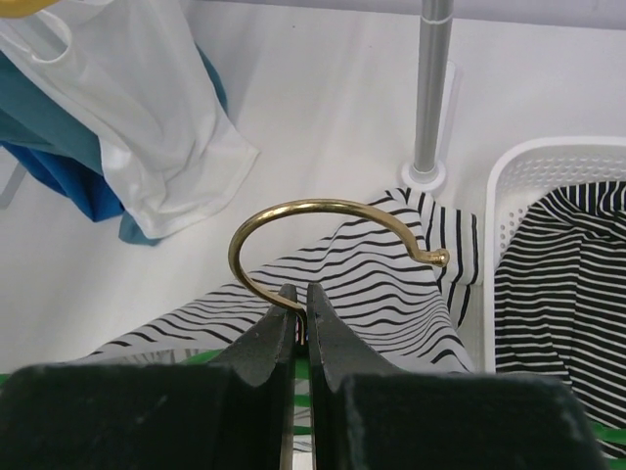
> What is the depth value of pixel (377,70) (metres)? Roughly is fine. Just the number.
0.59
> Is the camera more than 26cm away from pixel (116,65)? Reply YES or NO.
YES
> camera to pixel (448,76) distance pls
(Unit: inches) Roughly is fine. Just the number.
21
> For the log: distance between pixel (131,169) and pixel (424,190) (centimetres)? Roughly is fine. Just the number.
35
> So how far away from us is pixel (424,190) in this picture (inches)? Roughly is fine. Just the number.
19
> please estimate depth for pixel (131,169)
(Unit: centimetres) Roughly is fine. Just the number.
43
